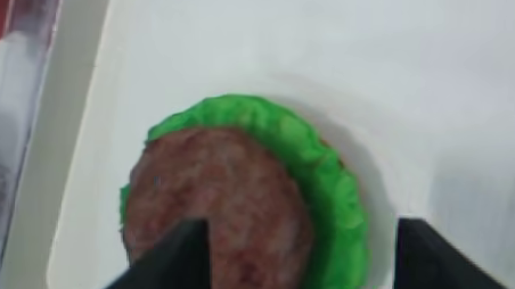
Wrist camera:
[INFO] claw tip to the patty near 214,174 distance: 103 mm
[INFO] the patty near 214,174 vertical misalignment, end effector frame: down: 25 mm
